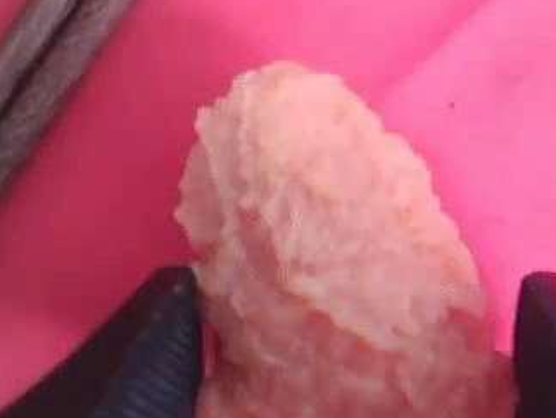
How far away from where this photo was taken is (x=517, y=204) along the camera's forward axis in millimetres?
135

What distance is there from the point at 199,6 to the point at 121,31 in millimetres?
13

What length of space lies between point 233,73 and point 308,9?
16mm

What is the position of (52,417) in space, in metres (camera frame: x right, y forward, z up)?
(-0.021, 0.085, -0.019)

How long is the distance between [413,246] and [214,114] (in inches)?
1.25

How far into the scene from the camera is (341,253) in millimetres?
110

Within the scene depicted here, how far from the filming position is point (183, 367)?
111 mm

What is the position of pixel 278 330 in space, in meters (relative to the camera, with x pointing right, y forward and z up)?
(0.000, 0.111, -0.015)

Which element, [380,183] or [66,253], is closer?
[380,183]

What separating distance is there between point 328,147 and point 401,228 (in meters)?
0.014

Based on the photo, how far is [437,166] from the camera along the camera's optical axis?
0.447 ft

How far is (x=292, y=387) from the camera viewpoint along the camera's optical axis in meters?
0.111

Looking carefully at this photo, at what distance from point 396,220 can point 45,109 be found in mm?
59

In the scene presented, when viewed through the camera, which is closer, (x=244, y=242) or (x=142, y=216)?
(x=244, y=242)

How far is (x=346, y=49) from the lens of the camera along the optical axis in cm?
13.7

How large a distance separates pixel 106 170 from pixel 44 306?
23mm

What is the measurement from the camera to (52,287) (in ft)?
0.454

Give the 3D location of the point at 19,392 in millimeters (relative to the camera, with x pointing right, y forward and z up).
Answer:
(-39, 138, -27)

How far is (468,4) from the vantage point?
0.136 m

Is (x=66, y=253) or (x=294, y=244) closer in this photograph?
(x=294, y=244)

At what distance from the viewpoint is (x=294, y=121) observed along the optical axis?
11.2 centimetres
